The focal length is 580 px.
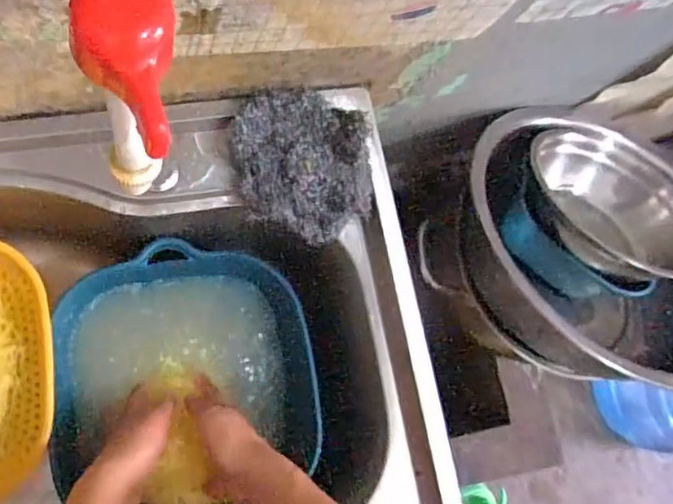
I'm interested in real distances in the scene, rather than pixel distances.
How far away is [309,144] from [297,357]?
0.230 m

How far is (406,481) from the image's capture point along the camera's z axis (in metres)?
0.519

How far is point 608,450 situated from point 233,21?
4.379ft

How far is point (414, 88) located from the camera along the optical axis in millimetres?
587

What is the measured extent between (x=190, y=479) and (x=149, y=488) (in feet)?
0.130

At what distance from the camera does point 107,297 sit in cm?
57.2

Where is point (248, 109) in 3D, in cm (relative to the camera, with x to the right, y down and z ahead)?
(-7.9, -12.5, 49.8)

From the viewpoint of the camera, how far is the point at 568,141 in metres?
0.727

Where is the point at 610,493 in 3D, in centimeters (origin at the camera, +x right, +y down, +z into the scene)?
(57.2, 52.0, 139.2)

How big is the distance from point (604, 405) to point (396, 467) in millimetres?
1004

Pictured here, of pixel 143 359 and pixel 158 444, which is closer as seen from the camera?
pixel 158 444

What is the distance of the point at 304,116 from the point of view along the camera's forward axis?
1.687ft

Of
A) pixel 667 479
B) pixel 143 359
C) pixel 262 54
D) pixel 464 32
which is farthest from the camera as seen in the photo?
pixel 667 479

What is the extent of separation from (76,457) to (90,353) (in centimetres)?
10.1

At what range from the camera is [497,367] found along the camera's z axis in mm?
904

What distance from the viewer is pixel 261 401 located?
608 mm

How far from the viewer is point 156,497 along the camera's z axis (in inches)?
20.90

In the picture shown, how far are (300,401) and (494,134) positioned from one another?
363mm

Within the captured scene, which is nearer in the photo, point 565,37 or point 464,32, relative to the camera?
point 464,32

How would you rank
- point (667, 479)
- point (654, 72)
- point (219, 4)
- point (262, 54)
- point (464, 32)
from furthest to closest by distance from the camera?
point (667, 479), point (654, 72), point (464, 32), point (262, 54), point (219, 4)

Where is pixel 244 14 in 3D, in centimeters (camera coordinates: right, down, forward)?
(-6.4, -16.1, 38.2)

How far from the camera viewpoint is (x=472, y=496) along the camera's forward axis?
39.87 inches
